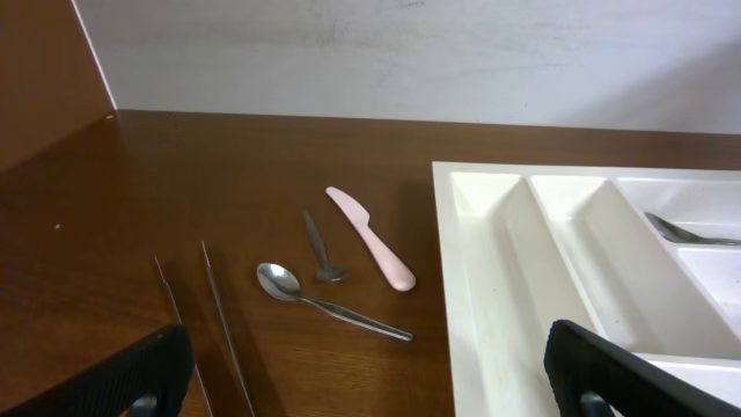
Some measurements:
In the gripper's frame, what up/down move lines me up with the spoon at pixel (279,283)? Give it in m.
Down: 0.129 metres.
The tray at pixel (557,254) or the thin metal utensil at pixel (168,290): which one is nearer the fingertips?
The tray.
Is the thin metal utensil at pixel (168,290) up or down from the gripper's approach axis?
Down.
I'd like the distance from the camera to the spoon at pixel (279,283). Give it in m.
0.327 metres.
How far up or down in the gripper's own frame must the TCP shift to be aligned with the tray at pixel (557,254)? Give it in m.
Down: 0.087 metres.
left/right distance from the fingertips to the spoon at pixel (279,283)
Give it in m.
Left: 0.080 metres.
